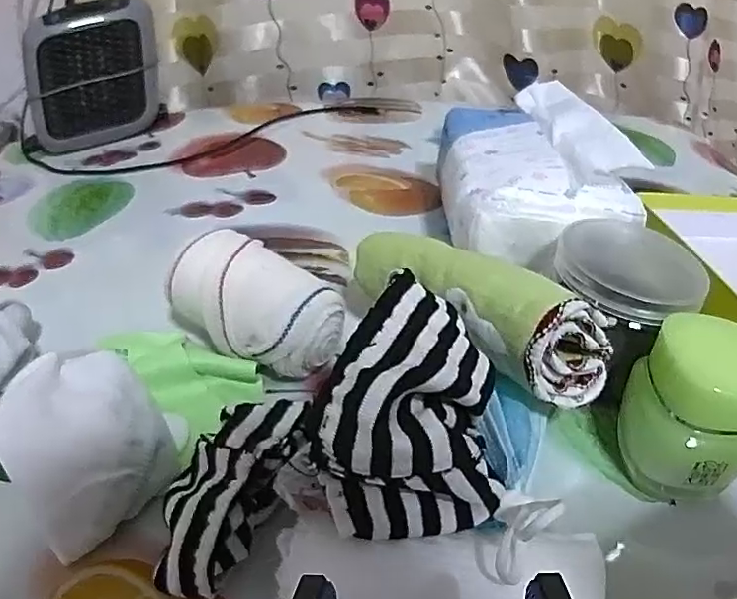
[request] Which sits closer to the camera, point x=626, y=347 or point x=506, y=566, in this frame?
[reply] Point x=506, y=566.
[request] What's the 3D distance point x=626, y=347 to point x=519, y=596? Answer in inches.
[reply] ~4.7 inches.
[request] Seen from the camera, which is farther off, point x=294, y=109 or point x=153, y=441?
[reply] Point x=294, y=109.
